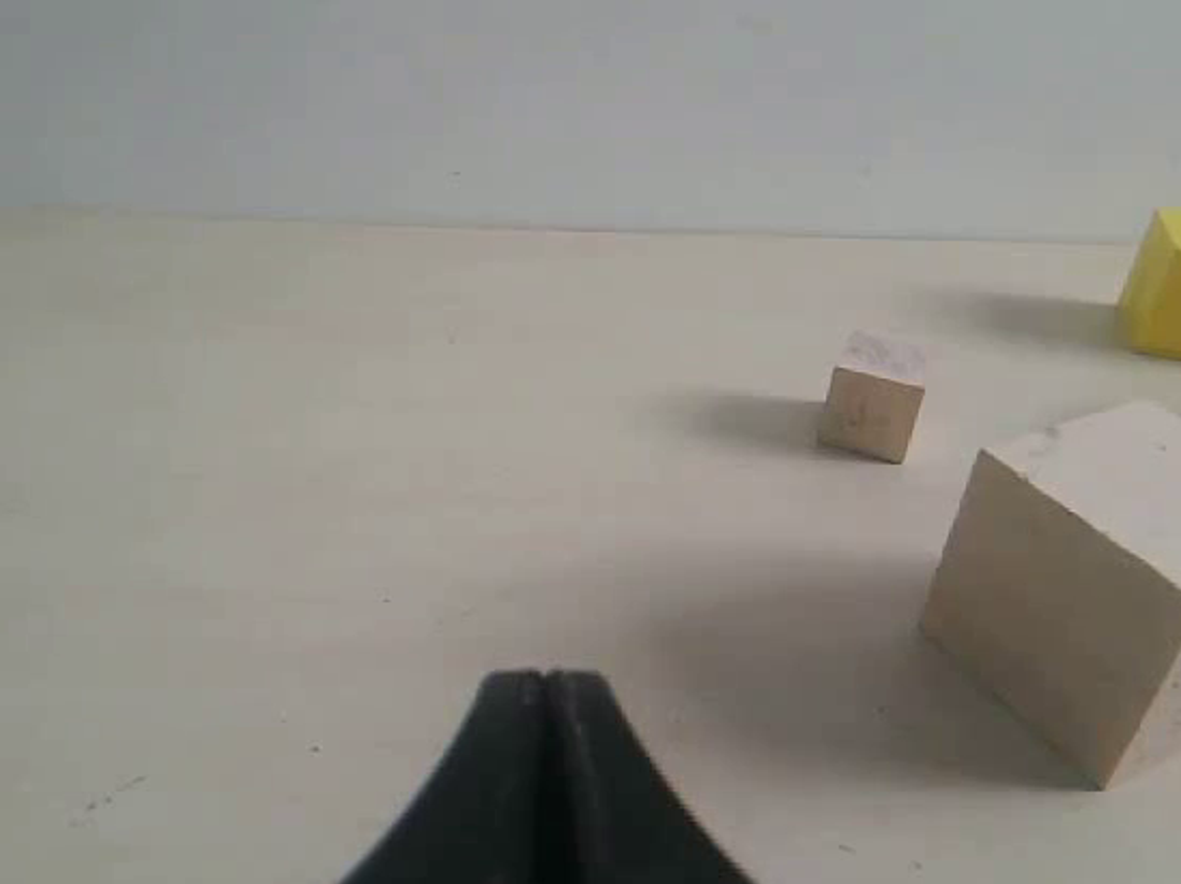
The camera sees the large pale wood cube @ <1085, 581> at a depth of 0.32 metres.
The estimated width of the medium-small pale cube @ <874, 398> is 0.04 metres.
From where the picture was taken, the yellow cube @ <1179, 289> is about 0.54 metres away.
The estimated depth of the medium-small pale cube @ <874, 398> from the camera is 0.46 metres.
